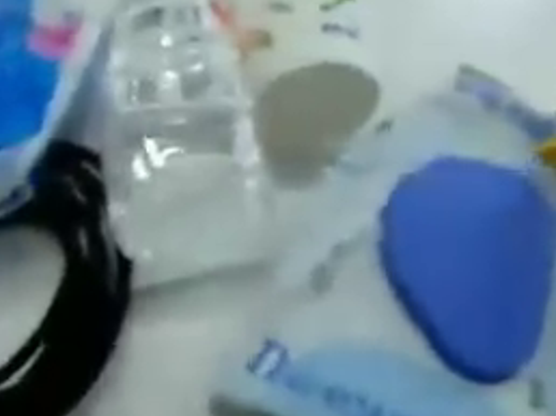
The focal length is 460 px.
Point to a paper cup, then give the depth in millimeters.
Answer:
(302,50), 159 millimeters

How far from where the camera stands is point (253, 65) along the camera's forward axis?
0.162 m

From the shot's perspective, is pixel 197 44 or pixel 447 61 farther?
pixel 447 61

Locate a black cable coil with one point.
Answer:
[14, 320]

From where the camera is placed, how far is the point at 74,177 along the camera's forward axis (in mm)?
156

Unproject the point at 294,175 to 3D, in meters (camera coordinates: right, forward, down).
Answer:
(0.006, 0.187, -0.013)

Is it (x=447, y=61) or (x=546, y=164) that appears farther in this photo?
(x=447, y=61)

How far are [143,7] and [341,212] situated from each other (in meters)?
0.112

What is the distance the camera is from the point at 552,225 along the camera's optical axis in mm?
181

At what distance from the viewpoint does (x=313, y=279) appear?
14.4 cm

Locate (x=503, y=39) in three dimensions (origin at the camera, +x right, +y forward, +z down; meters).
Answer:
(0.160, 0.302, -0.134)

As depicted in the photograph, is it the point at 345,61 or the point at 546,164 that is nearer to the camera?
the point at 345,61

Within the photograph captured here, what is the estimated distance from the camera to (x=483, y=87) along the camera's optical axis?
0.734 feet

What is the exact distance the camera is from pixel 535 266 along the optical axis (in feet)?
0.529

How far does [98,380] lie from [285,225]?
0.287 feet

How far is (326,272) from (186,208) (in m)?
0.052

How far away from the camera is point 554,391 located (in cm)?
13.1

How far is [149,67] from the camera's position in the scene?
0.150 m

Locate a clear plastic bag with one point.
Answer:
(182,139)

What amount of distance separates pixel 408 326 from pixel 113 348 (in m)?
0.097
